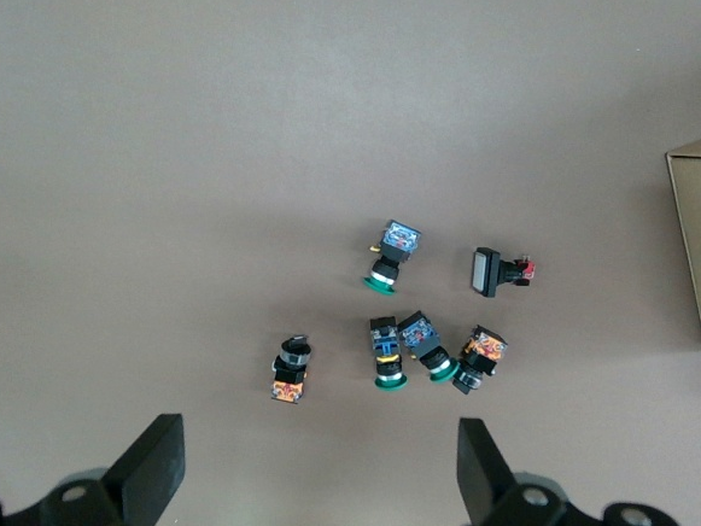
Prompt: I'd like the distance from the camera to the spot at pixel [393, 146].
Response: About 19.9 in.

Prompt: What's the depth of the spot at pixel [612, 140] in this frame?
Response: About 19.7 in.

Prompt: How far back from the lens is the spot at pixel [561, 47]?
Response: About 18.9 in.

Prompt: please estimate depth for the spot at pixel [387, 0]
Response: About 18.6 in.

